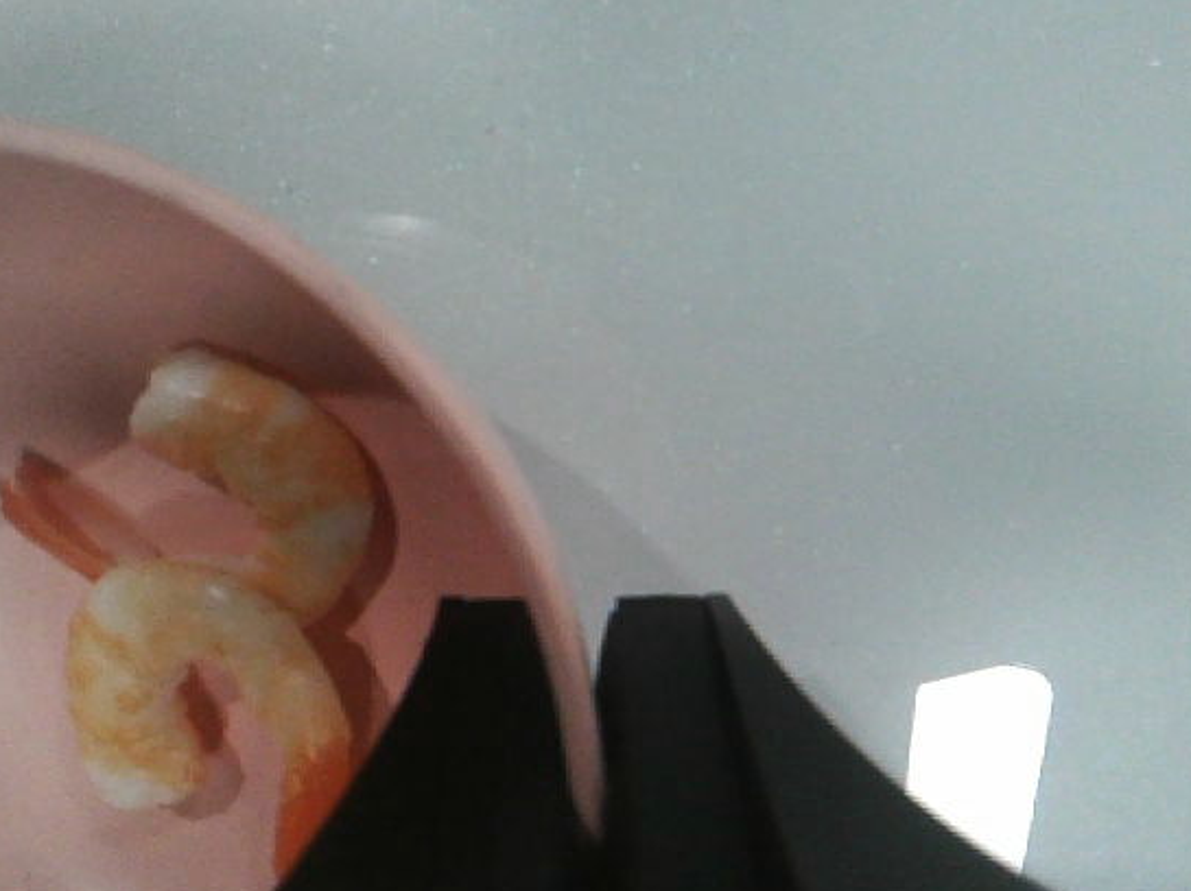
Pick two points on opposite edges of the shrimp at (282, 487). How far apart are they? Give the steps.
True span ≈ 3.7 cm
Edge pixels: (175, 352), (351, 573)
Span in the image = sqrt((351 - 175)^2 + (573 - 352)^2) = 283 px
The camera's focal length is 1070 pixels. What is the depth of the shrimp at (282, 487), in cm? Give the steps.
Distance = focal length * true span / span in the image = 1070 * 3.7 / 283 = 14.0 cm
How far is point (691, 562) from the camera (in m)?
0.156
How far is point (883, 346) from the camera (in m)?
0.150
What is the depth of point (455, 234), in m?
0.156
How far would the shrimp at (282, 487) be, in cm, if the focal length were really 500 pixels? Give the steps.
Distance = focal length * true span / span in the image = 500 * 3.7 / 283 = 6.5 cm
